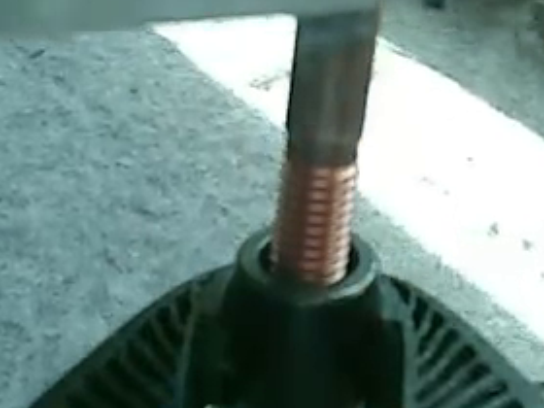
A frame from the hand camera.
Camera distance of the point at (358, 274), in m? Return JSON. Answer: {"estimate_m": 0.113}
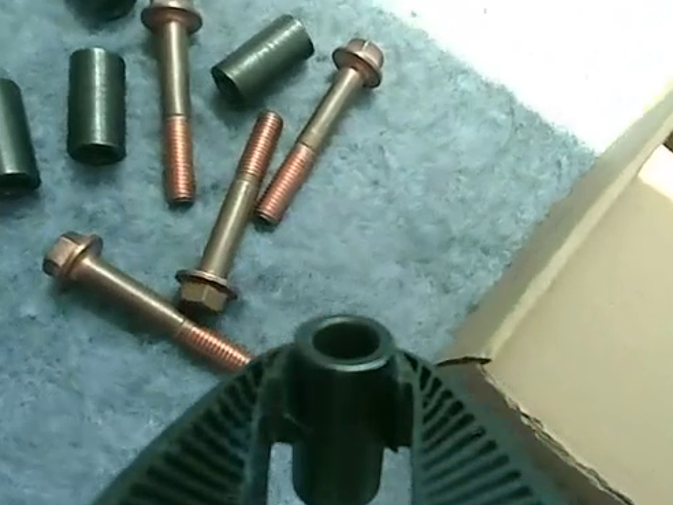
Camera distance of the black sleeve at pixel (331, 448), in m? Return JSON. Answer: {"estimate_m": 0.114}
